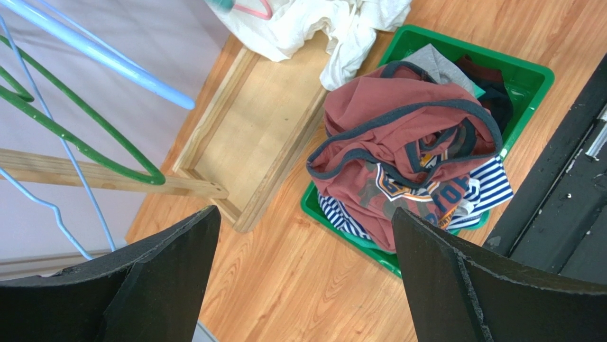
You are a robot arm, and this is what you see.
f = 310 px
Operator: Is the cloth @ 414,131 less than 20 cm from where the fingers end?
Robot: no
